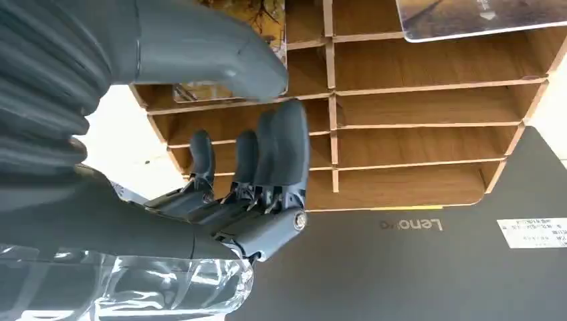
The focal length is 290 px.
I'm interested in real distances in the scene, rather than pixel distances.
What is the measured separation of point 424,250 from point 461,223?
4.9 cm

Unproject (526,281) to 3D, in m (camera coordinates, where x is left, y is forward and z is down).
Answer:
(-0.210, 0.248, 0.103)

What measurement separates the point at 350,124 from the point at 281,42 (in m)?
0.060

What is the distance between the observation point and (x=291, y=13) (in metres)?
0.143

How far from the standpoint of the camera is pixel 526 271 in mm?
252

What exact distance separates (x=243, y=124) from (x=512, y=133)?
156mm

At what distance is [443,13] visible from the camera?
0.330ft

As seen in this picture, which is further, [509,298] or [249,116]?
[509,298]

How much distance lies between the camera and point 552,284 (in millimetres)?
244

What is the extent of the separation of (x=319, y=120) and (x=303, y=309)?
175 mm

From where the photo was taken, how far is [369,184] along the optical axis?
0.660ft

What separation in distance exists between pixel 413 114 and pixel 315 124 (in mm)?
55

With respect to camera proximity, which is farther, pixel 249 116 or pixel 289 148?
pixel 249 116

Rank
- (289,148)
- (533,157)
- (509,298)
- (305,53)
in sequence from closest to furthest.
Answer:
(289,148)
(305,53)
(509,298)
(533,157)

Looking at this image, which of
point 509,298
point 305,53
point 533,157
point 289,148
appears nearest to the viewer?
point 289,148

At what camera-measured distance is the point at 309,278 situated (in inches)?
10.57

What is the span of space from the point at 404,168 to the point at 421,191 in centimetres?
2.0

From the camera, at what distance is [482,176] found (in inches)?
7.59

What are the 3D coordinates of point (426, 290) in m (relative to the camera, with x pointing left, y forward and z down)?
(-0.126, 0.252, 0.113)

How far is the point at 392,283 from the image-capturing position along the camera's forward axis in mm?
259

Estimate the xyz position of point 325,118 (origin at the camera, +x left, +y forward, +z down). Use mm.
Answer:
(-25, 171, -26)

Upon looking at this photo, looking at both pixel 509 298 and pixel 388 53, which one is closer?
pixel 388 53

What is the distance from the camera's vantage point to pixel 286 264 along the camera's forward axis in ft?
0.912
